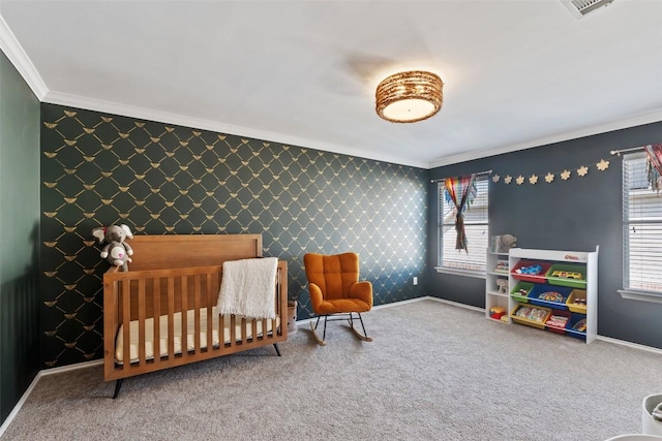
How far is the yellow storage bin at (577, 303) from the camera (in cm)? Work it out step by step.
Edges: (576, 289), (576, 312)
True size: about 25.5 cm
Size in the image = 312 - 289 = 23 px
Focal length: about 290 px
Distance from the camera = focal length * true size / size in the image = 290 * 25.5 / 23 = 321.5 cm
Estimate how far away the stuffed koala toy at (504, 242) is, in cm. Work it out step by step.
Edges: (495, 241), (516, 241)
True size: about 27.8 cm
Size in the image = 516 - 495 = 21 px
Distance from the camera = focal length * true size / size in the image = 290 * 27.8 / 21 = 383.9 cm
